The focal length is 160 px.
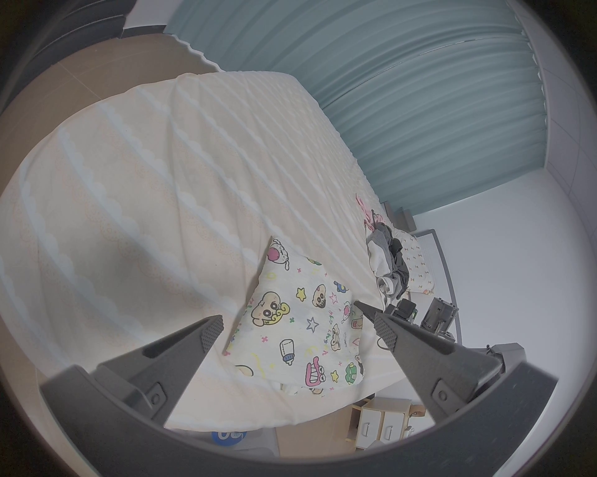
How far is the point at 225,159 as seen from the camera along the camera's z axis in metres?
0.24

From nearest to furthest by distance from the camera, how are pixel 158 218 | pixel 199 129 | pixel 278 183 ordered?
pixel 158 218 → pixel 199 129 → pixel 278 183

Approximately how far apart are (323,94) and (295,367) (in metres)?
1.56

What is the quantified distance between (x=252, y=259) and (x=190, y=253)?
8.9 cm

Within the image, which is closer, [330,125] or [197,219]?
[197,219]

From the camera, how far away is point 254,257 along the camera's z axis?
23.6 centimetres

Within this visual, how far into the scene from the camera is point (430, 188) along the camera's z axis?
4.843 feet

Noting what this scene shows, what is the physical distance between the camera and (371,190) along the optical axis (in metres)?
1.23

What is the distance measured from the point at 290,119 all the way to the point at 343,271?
54.1 centimetres

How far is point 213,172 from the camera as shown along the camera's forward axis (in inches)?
8.67

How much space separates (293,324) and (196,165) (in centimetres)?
26.5

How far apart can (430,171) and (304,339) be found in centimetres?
195.3

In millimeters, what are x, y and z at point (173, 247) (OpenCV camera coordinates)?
(-139, 10, 153)

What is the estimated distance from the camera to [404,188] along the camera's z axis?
5.186ft

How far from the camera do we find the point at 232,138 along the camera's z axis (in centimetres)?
26.8

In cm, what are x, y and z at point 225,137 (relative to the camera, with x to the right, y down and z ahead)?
(-13.4, -19.0, 25.6)

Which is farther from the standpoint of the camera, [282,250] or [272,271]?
[282,250]

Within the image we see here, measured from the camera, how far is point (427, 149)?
1141mm

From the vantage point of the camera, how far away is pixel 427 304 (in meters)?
1.17

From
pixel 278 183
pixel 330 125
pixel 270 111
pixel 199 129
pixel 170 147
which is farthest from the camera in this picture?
pixel 330 125

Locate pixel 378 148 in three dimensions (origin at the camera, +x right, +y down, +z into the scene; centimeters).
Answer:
(75.9, -84.2, 129.4)

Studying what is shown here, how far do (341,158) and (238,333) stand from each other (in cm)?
92.7
